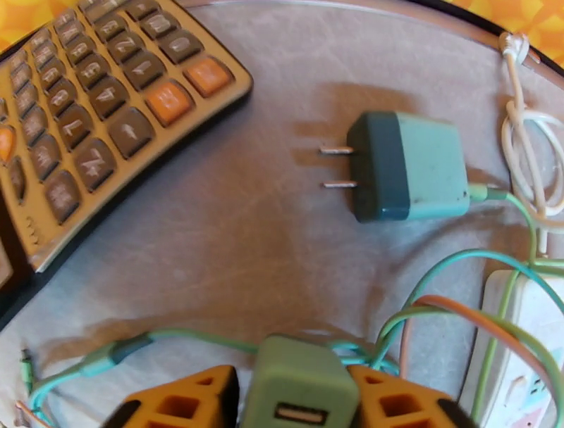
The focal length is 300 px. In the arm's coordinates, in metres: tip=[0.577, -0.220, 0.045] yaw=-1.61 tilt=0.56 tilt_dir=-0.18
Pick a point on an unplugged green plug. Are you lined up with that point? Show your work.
Unplugged green plug: at (303, 370)
Going straight down, the gripper lands at: (292, 371)
Gap right in the image: about -0.001 m
Gap up in the image: about 0.013 m
Image right, in the arm's axes = (cos(yaw), sin(yaw)) = (cos(-1.61), sin(-1.61)) = (-0.039, -0.999)
Image up, in the arm's axes = (-sin(yaw), cos(yaw)) = (0.999, -0.039)
Move = gap right * image right + gap up * image up = -0.001 * (-0.039, -0.999) + 0.013 * (0.999, -0.039) = (0.013, 0.000) m
New position = tip + move = (0.577, -0.220) + (0.013, 0.000) = (0.590, -0.220) m
Length of the move = sqrt(0.013^2 + 0.000^2) = 0.013 m
Lined up (within 0.02 m)? 0.013 < 0.02, so yes
